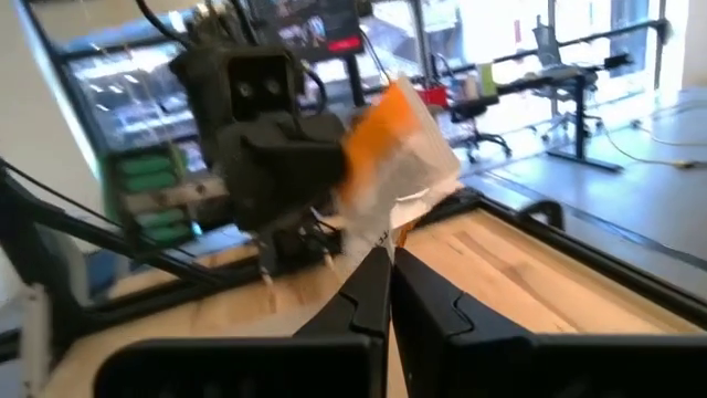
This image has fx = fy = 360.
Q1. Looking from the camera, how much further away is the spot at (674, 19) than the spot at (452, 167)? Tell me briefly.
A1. Estimated 3.65 m.

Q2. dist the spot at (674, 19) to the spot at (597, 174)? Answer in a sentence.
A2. They're about 2.47 m apart.

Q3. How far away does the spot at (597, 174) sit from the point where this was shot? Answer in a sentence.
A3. The camera is 2.78 m from the spot at (597, 174).

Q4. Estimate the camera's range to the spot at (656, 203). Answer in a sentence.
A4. I'd say 2.19 m.

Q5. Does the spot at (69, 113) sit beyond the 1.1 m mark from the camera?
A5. yes

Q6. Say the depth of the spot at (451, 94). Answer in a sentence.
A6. The spot at (451, 94) sits about 2.48 m away.

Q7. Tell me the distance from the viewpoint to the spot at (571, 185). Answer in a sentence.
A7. That's 2.69 m.

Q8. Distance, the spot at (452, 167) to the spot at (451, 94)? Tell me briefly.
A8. roughly 2.54 m

